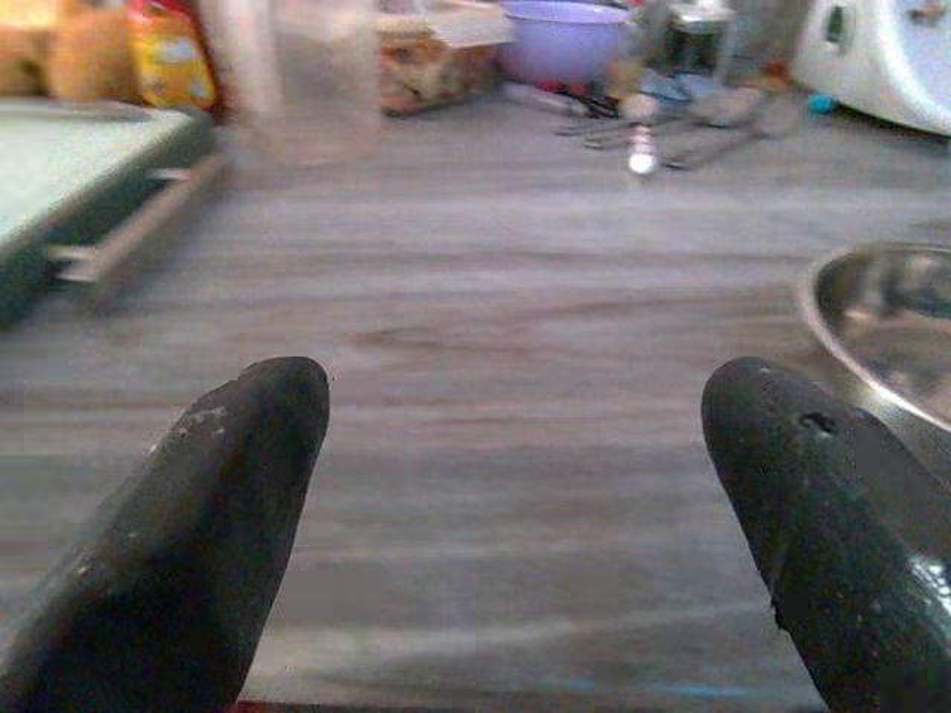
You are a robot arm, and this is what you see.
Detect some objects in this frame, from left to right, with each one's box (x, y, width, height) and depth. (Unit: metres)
metal spoon: [0, 98, 150, 24]; 0.370 m
clear plastic container: [212, 0, 168, 165]; 0.345 m
plastic food container: [377, 7, 119, 109]; 0.443 m
metal spoon: [666, 95, 138, 74]; 0.515 m
white appliance: [792, 0, 159, 137]; 0.441 m

